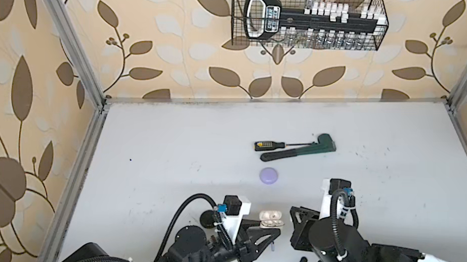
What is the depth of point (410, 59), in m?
1.13
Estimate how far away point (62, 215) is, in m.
1.02
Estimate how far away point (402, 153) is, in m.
1.09
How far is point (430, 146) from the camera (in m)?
1.11
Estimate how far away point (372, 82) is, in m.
1.20
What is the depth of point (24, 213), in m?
0.89
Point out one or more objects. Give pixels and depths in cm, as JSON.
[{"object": "green handled tool", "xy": [275, 150], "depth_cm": 109.1}, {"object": "purple round earbud case", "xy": [268, 175], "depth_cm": 104.0}]
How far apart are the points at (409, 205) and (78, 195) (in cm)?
89.2
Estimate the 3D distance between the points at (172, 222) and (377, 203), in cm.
54.1
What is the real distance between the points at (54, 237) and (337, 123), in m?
0.88
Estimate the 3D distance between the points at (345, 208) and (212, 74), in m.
0.69
